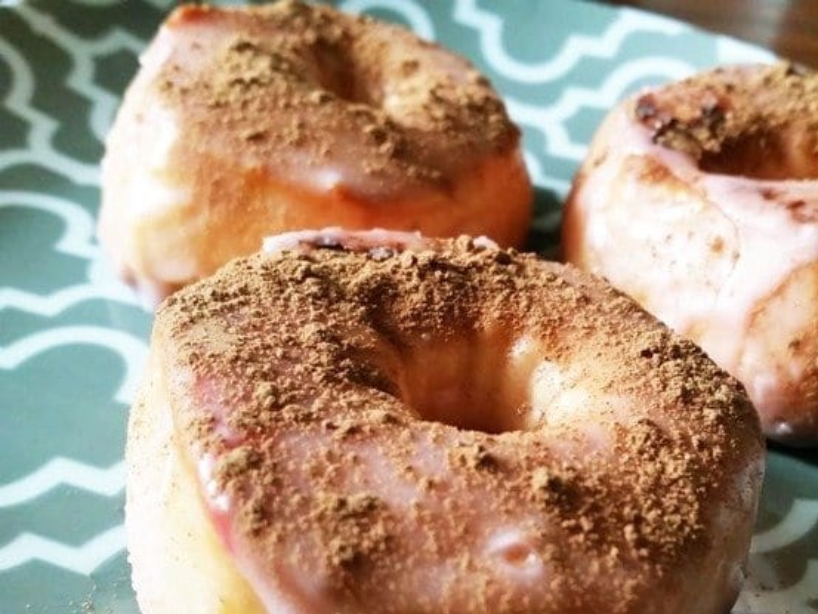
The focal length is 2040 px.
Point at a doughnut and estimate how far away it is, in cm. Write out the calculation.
Pixel: (432, 502)
Endpoints: (130, 449), (743, 555)
Size in pixels = √((743 - 130)² + (555 - 449)²) = 622 px
True size ≈ 7.8 cm
Depth = focal length · true size / size in pixels = 2040 · 7.8 / 622 = 25.6 cm
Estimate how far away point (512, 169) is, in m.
0.355
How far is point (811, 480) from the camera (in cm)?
32.2
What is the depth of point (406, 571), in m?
0.245
